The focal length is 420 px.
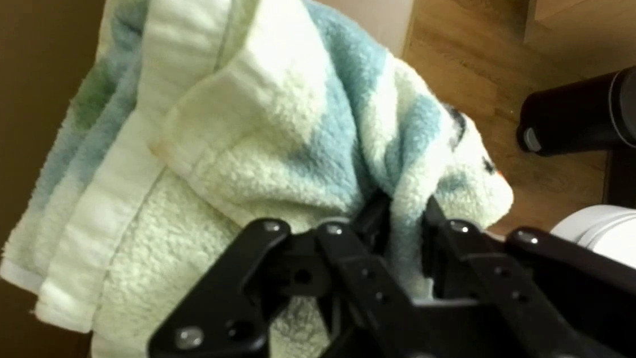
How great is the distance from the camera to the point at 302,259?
0.121 m

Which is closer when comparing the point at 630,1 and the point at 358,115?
the point at 358,115

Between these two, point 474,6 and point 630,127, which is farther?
point 474,6

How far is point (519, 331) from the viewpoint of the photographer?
0.081 m

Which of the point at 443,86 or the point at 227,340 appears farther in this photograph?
the point at 443,86

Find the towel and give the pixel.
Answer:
(254, 137)

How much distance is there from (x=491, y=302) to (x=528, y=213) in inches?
50.37

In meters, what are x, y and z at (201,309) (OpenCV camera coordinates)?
(-0.025, 0.028, 0.091)

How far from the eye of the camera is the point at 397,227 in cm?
14.4

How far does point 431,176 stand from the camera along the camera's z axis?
143 mm

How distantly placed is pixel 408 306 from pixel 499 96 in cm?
125.7

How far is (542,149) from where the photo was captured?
1211mm

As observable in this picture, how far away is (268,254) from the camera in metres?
0.114

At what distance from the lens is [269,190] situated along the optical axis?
141 millimetres

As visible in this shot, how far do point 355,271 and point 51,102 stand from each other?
323 millimetres

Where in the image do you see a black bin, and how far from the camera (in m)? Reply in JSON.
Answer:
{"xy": [588, 111], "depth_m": 1.053}

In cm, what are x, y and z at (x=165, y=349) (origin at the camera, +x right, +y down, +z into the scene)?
(-3.0, 3.3, 8.1)

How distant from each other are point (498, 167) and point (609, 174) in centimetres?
50.8

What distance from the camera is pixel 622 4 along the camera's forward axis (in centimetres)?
100.3
